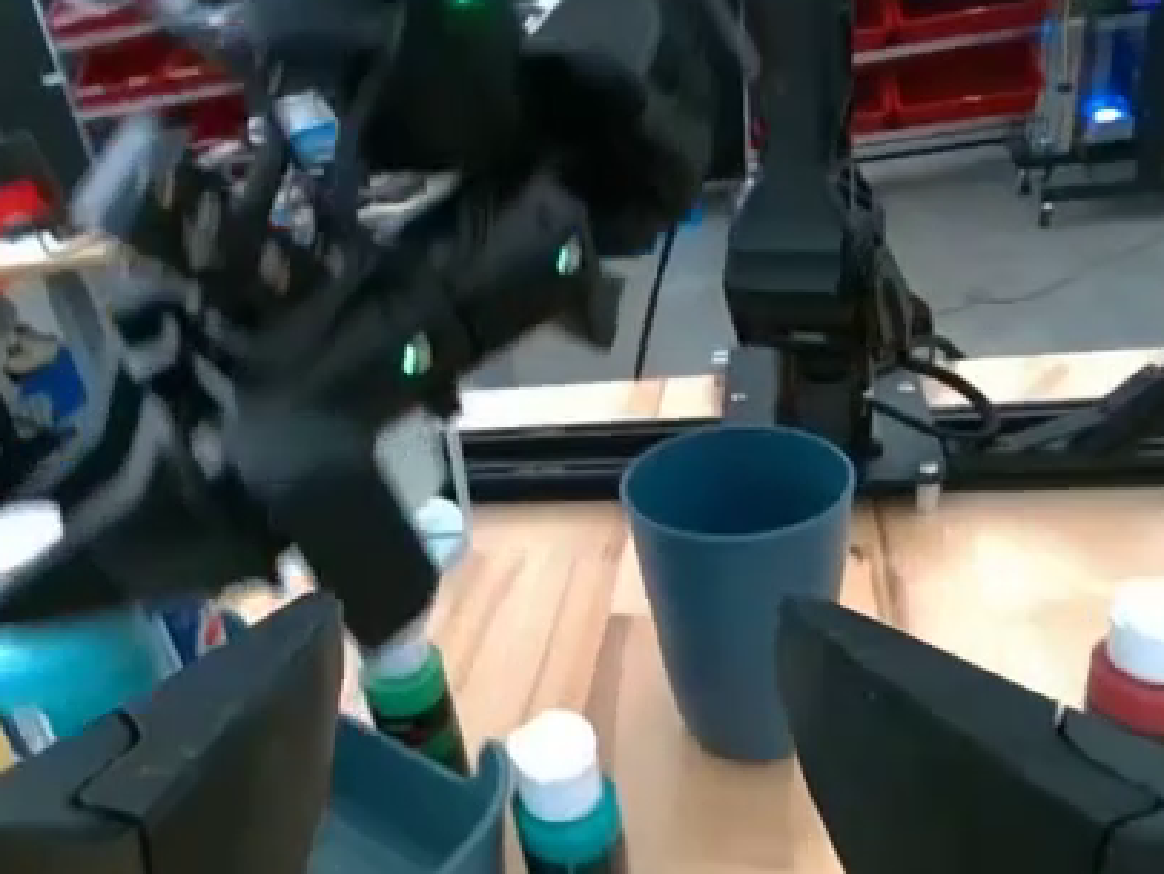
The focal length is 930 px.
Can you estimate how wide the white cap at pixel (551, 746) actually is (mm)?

roughly 25 mm

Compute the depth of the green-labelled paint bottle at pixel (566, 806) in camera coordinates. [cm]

I'd say 28.2 cm.

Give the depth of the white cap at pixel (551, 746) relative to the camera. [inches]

It's roughly 11.2 in from the lens.

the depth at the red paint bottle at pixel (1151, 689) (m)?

Close to 0.285 m.

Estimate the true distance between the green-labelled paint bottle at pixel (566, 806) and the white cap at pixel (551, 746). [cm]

About 1.8 cm.

